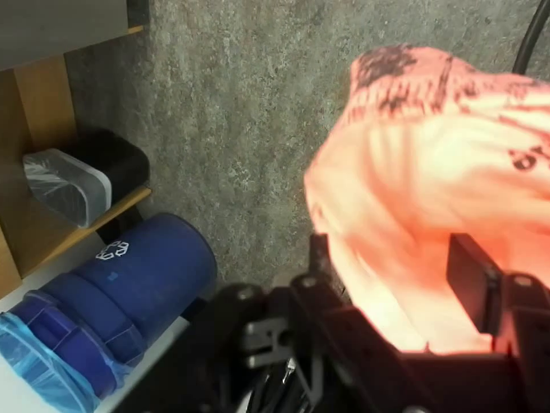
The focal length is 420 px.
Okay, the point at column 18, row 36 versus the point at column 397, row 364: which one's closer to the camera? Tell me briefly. The point at column 397, row 364 sits closer.
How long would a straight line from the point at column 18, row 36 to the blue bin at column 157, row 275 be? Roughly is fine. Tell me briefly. I'd say 1.0 m.
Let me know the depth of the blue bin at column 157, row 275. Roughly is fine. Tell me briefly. Estimated at 1.9 m.
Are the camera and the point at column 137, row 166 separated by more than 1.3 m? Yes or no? Yes.
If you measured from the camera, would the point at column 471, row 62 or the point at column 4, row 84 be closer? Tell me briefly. Pretty sure it's the point at column 471, row 62.
